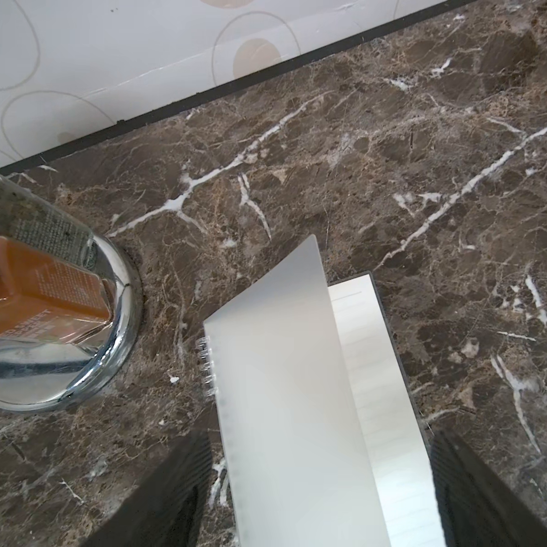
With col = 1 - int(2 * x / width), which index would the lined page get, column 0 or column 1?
column 0

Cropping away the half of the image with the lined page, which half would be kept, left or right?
left

